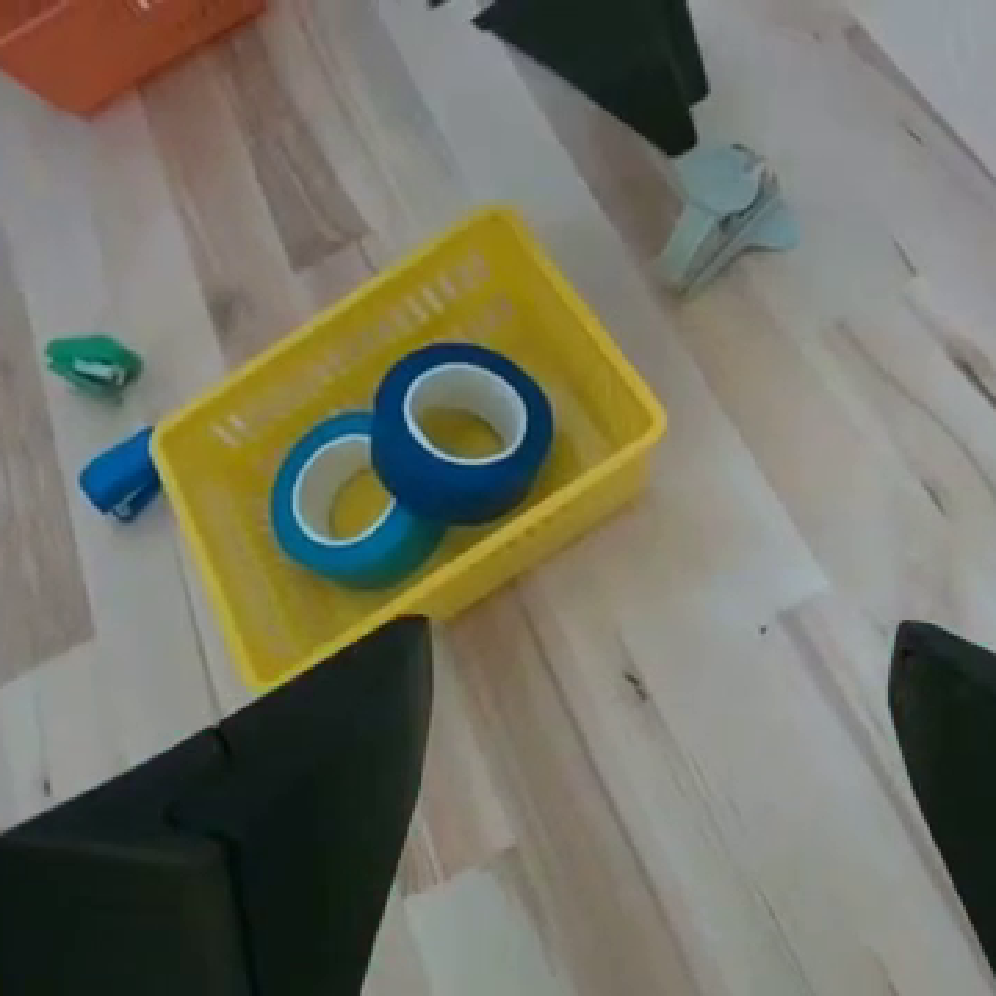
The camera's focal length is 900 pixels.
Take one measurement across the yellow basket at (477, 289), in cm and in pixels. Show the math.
True size ~ 15.2 cm
Edges: (209, 587), (599, 324)
Size in the image = sqrt((599 - 209)**2 + (587 - 324)**2) = 470 px
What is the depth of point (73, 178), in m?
0.460
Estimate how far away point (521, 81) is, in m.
0.407
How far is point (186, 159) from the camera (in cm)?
44.3
